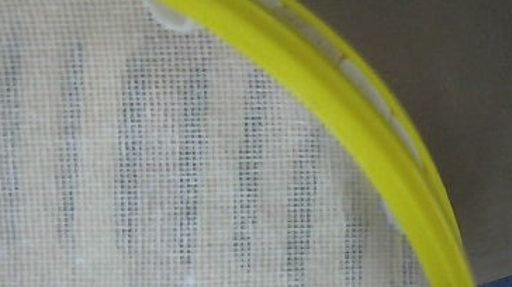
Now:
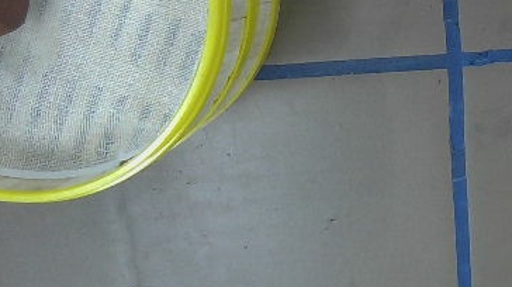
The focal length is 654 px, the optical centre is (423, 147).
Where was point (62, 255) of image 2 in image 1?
out of view
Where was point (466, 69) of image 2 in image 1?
out of view
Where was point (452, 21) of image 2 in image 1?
out of view
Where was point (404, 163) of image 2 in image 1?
out of view
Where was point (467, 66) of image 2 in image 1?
out of view
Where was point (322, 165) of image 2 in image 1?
out of view
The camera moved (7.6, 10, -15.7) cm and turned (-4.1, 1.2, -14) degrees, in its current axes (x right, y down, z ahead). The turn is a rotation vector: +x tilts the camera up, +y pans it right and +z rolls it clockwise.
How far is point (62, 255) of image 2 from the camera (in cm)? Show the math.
Match in image 1: out of view, so can't triangulate
Depth ≈ 47.8 cm
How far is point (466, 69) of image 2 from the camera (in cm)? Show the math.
Match in image 1: out of view, so can't triangulate
Depth ≈ 44.1 cm
